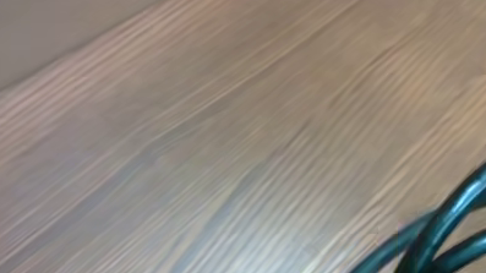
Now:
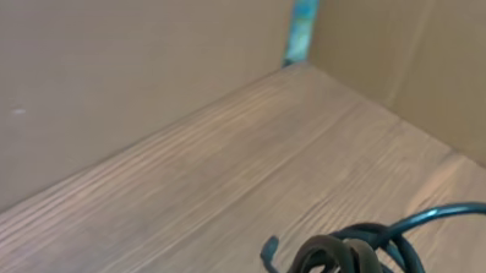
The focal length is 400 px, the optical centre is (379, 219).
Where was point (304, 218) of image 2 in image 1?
[374, 62]
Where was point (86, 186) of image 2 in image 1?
[160, 20]
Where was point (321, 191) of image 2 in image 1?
[394, 35]
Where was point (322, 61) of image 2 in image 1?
out of view
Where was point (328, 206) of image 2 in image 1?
[401, 51]
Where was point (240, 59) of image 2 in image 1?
out of view
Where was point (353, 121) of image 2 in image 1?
out of view
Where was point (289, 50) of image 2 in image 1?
out of view
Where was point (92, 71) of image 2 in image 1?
out of view
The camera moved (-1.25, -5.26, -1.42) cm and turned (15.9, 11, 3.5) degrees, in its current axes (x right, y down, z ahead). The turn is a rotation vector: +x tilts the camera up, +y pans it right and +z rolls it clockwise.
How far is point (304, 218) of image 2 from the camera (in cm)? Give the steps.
Same point in image 1: (374, 62)
Lens distortion: small
Corrected for the turn = (374, 62) rotated by (-15.9, -11, -3.5) degrees = (293, 181)
Parallax in y = 181 - 218 = -37 px
Pixels from centre = 181 - 219 = -38 px
Depth = (focal length * move down - pixels from centre * move ahead) / parallax = (400 * (-5.26) - (-38) * (-1.42)) / (-37) = (-2104 - 53.96) / (-37) = -2157.96 / (-37) = 58.3 cm
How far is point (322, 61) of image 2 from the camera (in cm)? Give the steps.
Same point in image 1: out of view, so can't triangulate
Estimated depth: about 83.4 cm
